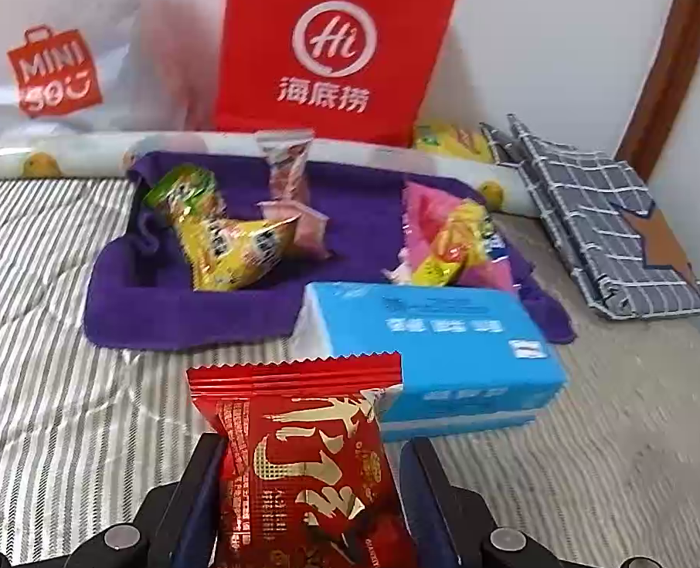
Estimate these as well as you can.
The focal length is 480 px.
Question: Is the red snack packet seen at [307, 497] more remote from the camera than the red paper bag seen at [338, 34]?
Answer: No.

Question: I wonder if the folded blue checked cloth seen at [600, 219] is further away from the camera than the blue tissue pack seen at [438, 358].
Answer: Yes.

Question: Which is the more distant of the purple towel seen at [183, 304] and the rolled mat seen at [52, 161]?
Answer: Probably the rolled mat.

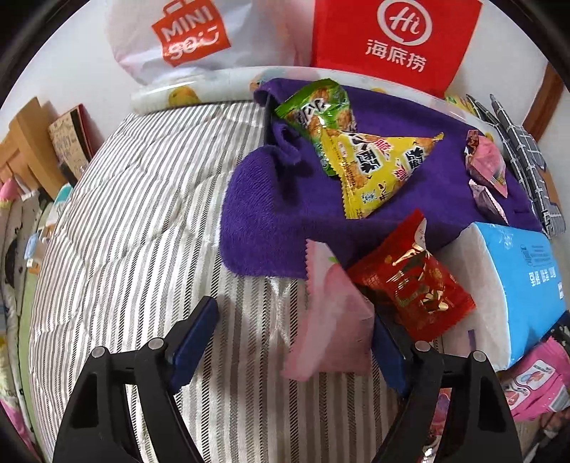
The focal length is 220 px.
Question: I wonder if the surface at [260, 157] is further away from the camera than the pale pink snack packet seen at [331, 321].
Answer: Yes.

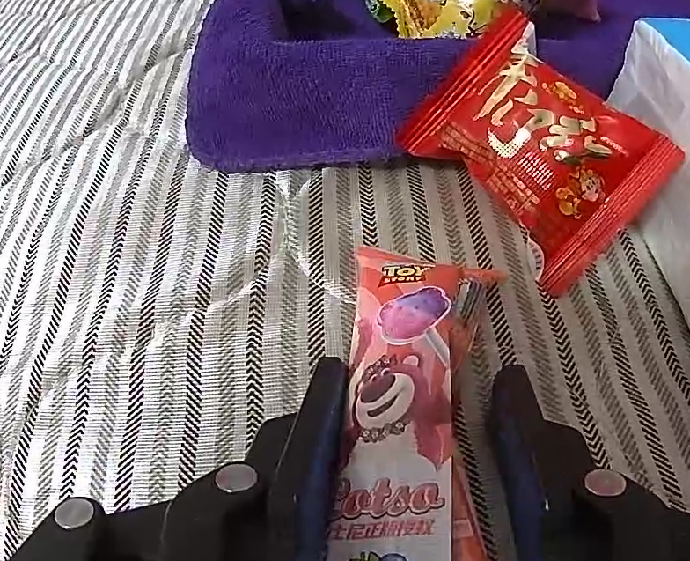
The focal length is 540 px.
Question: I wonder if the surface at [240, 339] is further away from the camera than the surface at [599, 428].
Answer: Yes.

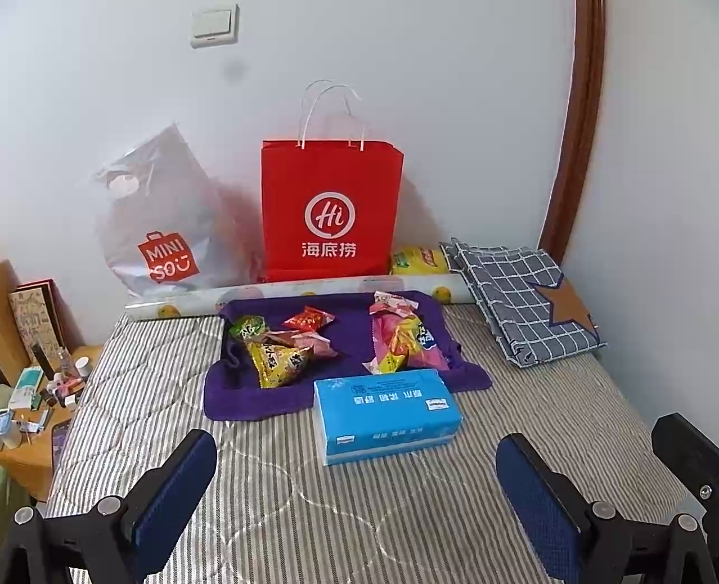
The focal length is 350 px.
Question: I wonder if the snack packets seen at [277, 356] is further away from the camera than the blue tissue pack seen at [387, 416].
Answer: Yes.

